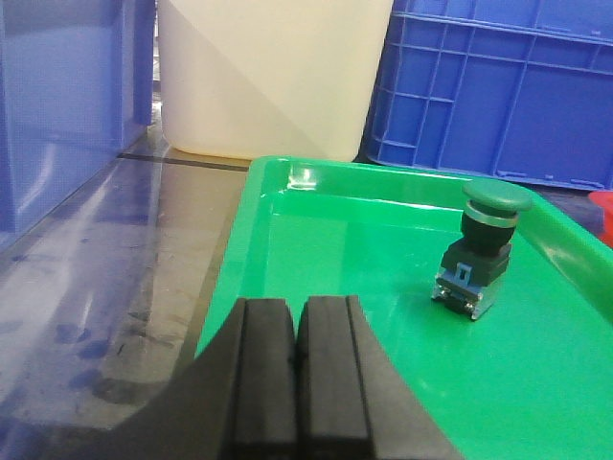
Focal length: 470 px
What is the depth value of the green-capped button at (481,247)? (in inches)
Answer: I'd estimate 10.5 in.
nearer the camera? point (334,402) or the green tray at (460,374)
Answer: Point (334,402) is closer to the camera.
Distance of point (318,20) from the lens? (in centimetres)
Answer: Depth: 44.9 cm.
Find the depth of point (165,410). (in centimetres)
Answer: Point (165,410) sits about 7.2 cm away.
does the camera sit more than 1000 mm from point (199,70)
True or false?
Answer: False.
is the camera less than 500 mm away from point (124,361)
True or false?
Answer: True.
